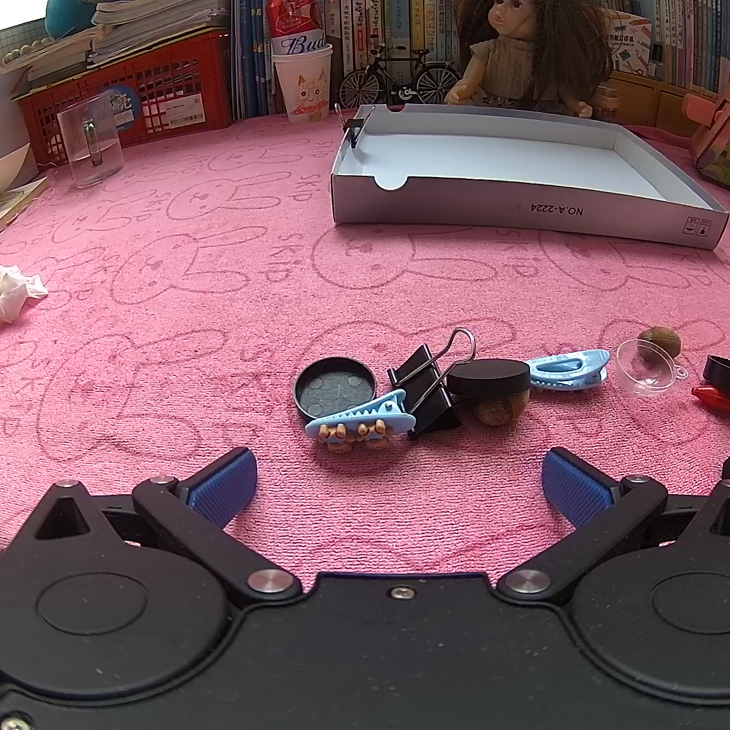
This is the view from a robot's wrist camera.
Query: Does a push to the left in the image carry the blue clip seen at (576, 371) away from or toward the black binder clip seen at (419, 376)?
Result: Toward.
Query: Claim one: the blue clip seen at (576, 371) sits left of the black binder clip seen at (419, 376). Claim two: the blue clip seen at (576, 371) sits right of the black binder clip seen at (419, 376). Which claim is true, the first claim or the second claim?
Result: The second claim.
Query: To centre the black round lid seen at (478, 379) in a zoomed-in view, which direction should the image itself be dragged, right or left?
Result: Left.
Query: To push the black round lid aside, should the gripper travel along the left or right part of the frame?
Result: Right.
